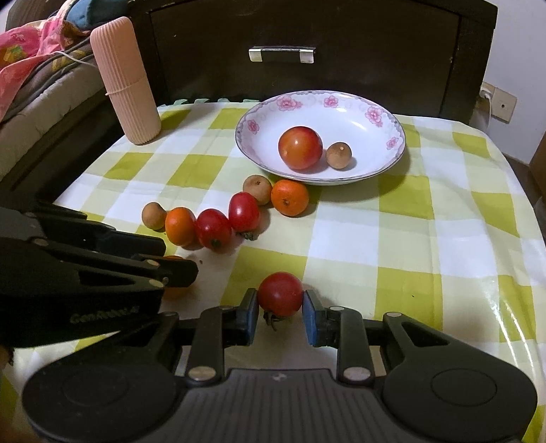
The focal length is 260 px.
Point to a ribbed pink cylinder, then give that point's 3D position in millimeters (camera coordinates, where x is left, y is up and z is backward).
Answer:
(126, 81), at (189, 184, -267)

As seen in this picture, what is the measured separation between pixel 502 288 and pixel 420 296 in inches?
3.16

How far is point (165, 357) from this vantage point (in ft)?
0.22

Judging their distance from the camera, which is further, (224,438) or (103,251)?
(103,251)

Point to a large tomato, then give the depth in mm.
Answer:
(300, 147), 241 mm

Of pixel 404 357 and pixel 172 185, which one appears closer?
pixel 404 357

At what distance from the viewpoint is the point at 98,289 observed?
7.7cm

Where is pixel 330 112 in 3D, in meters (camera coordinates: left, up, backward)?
(-0.076, 0.146, -0.324)

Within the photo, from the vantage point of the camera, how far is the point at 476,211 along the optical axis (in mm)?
209

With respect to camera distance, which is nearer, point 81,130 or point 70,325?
point 70,325

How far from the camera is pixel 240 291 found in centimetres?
19.7

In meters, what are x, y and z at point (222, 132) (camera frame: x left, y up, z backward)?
(0.068, 0.121, -0.339)

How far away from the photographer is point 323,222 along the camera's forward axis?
9.09 inches

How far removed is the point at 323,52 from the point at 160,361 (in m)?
0.37

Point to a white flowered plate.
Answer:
(379, 166)

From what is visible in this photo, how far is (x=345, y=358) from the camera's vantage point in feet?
0.21

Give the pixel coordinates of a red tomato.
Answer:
(280, 299)

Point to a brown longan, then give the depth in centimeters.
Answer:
(339, 155), 24.6 centimeters

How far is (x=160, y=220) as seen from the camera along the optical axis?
0.765 ft

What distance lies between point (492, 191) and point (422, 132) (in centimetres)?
12.2

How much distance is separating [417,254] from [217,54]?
388 millimetres

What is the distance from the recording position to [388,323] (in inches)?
3.15
